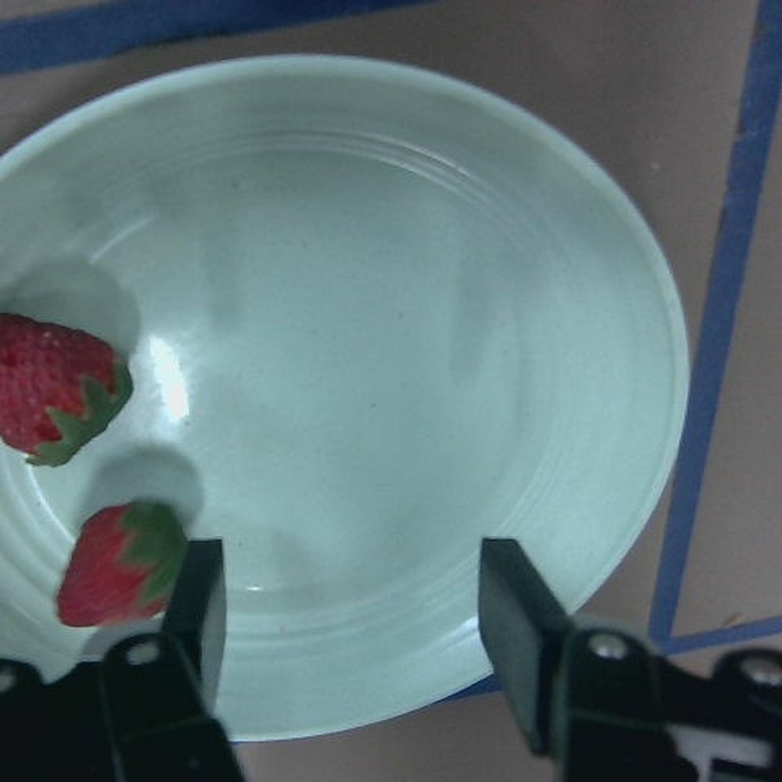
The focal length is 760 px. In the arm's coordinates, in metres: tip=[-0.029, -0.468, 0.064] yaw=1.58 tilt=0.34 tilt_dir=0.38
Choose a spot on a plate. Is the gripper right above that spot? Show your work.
Plate: at (393, 313)
Where the gripper would land: (320, 437)
Offset right in the image ≈ 0.018 m
Offset up in the image ≈ 0.035 m
Image right, in the arm's axes = (cos(yaw), sin(yaw)) = (cos(1.58), sin(1.58)) = (-0.009, 1.000)
Image up, in the arm's axes = (-sin(yaw), cos(yaw)) = (-1.000, -0.009)
Move = offset right × image right + offset up × image up = 0.018 × (-0.009, 1.000) + 0.035 × (-1.000, -0.009) = (-0.035, 0.018) m
Goal = tip + move = (-0.029, -0.468) + (-0.035, 0.018) = (-0.064, -0.450) m
Distance to move = √((-0.035)² + 0.018²) = 0.039 m
Lined up (within 0.02 m)? 0.039 ≥ 0.02, so no
